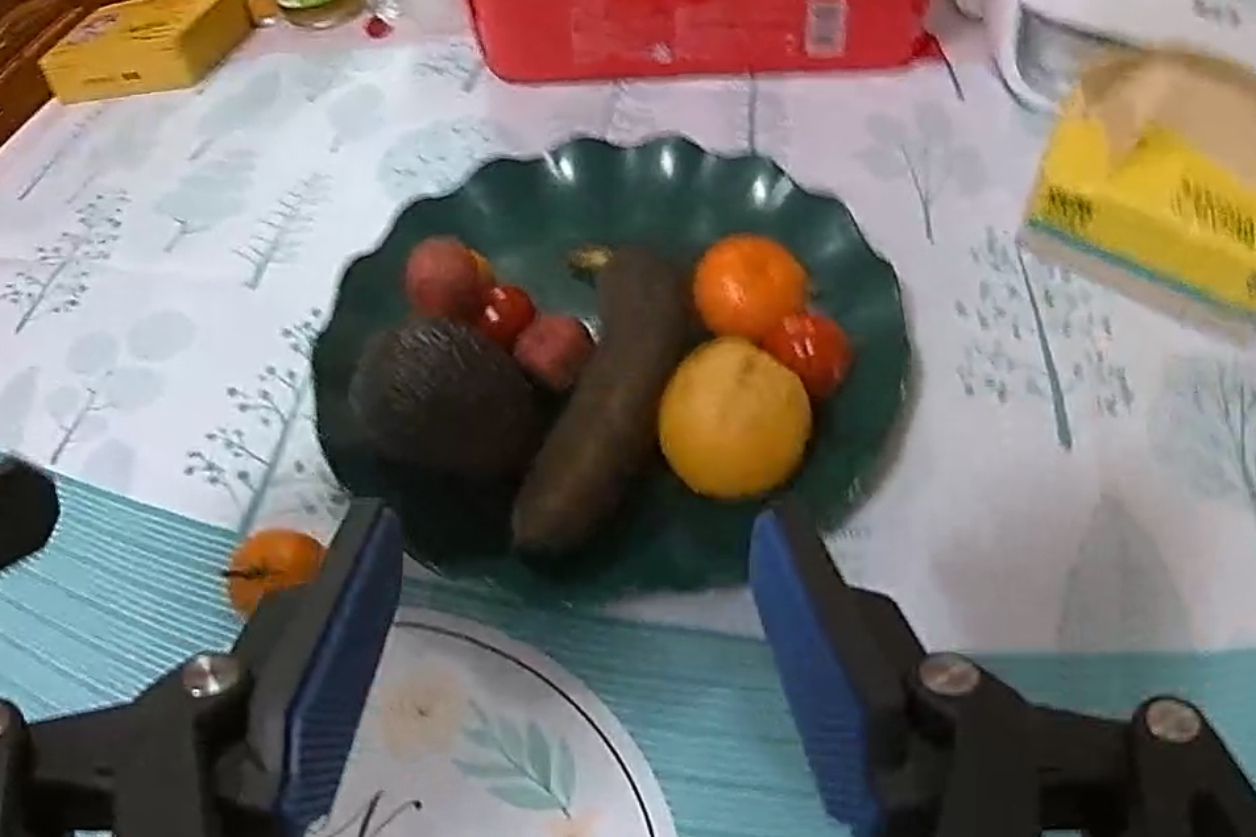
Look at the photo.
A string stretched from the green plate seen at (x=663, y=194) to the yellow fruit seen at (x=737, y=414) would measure 16 cm.
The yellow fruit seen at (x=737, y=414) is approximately 5 cm in width.
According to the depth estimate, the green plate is 39 cm from the camera.
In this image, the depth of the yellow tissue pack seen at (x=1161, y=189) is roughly 29 cm.
